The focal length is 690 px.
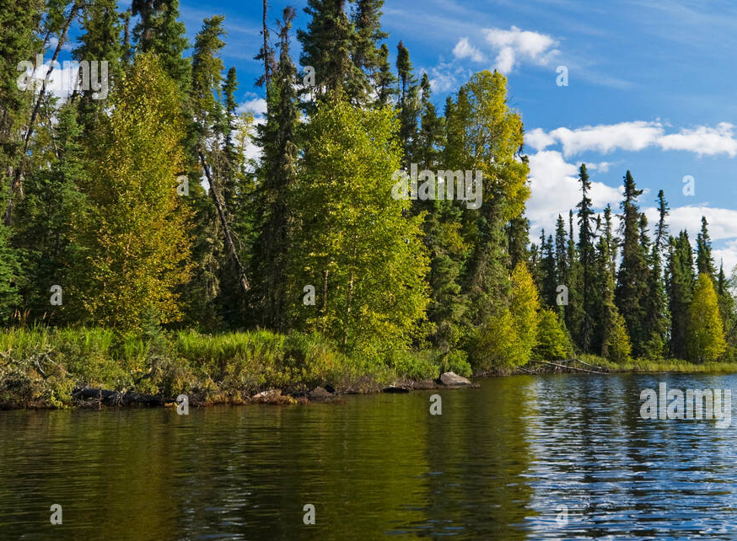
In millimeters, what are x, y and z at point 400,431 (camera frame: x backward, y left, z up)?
(-21299, -994, -4838)

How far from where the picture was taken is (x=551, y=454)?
1662 centimetres

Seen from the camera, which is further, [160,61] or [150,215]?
[160,61]

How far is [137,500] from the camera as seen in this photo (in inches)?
454

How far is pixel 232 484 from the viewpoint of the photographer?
12874 mm

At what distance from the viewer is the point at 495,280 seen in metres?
59.0

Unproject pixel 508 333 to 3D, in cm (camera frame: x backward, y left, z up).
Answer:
(-5955, -1221, -543)

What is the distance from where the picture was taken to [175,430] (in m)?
21.3

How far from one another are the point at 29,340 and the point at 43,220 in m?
19.8

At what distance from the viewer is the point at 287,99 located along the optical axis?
4339 centimetres

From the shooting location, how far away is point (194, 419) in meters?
24.8

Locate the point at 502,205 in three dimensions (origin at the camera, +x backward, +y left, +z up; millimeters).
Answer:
(-56683, -11224, 5447)

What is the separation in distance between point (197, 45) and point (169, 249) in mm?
23154

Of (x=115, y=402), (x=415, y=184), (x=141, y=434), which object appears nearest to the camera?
(x=141, y=434)

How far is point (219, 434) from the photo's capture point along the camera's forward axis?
805 inches

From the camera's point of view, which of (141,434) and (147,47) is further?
(147,47)

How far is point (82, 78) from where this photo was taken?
52.1 m

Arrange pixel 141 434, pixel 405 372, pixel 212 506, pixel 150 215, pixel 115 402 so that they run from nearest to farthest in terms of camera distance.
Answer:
pixel 212 506 < pixel 141 434 < pixel 115 402 < pixel 150 215 < pixel 405 372

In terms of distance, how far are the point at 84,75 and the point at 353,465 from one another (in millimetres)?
45804

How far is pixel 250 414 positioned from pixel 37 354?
8.67 m

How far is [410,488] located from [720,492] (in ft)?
18.1

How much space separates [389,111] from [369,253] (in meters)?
9.15
